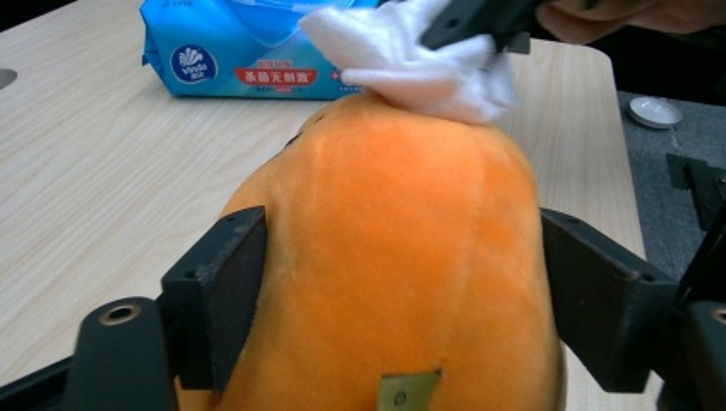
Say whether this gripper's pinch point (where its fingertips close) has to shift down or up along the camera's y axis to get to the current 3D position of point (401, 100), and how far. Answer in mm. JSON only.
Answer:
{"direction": "up", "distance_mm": 30}

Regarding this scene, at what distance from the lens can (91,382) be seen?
0.05 m

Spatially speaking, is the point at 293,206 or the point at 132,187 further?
the point at 132,187

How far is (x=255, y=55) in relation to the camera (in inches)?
10.50

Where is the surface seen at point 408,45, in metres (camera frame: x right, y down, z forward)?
(0.011, -0.039, 0.091)

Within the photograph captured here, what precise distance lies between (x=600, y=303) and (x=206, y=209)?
0.675 ft

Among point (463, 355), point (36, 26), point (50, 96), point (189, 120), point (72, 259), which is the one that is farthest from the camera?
point (36, 26)

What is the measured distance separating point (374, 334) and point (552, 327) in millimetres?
39

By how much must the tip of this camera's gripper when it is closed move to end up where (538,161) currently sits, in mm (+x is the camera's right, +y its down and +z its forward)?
(109, -37, 136)

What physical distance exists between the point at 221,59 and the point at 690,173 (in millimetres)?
1436

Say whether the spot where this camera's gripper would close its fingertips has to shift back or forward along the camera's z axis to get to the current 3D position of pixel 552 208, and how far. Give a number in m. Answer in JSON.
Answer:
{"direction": "forward", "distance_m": 0.109}

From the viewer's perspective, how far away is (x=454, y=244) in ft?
0.25

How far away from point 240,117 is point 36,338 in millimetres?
181

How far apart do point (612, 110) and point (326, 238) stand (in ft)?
1.00

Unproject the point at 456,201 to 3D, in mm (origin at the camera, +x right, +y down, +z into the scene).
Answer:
(20, -1, 79)

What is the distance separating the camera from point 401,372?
0.07 meters

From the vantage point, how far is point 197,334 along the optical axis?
0.07m

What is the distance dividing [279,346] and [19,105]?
0.36 m

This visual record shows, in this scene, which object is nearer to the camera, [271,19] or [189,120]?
[271,19]

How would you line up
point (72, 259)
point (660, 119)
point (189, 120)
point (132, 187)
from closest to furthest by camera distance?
point (72, 259), point (132, 187), point (189, 120), point (660, 119)

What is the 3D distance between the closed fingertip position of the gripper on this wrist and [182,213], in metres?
0.16

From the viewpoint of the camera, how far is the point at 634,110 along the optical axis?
1310 mm

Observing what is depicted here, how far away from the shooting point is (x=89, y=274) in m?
0.19

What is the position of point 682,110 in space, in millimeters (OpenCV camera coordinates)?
(1186, -354, 1369)

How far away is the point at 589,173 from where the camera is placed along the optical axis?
24.2 cm

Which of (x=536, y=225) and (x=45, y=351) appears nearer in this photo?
(x=536, y=225)

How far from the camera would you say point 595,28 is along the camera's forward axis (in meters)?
0.17
